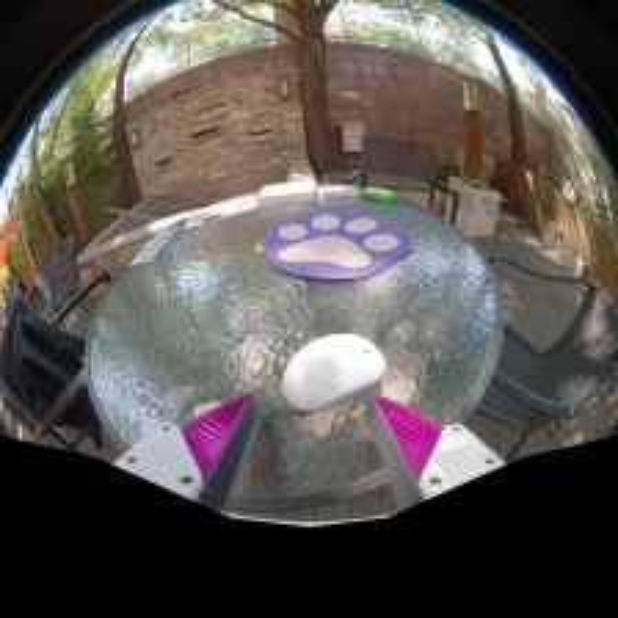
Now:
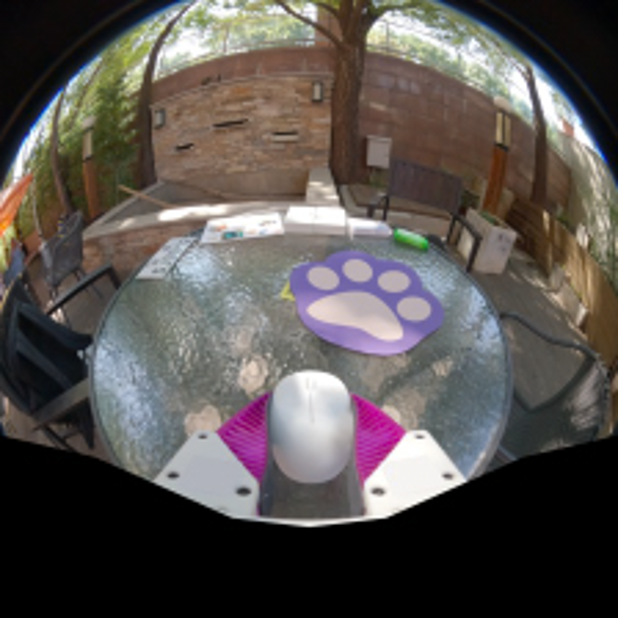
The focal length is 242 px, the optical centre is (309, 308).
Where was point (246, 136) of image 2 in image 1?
[223, 142]
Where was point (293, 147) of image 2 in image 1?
[270, 145]
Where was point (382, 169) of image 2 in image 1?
[359, 153]
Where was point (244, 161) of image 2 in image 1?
[224, 166]
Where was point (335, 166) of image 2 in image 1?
[312, 157]
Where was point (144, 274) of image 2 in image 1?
[135, 262]
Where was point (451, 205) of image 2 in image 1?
[427, 173]
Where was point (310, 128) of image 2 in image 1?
[283, 124]
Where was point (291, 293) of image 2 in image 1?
[263, 247]
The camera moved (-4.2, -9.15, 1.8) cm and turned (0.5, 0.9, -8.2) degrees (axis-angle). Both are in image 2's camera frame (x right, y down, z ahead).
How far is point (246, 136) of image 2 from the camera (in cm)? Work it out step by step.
In image 1: (223, 142)
Lens distortion: too large to triangulate
Depth by eye: about 246.7 cm
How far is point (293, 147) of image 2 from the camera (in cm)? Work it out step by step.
In image 1: (270, 145)
Lens distortion: too large to triangulate
Depth by eye: about 259.4 cm
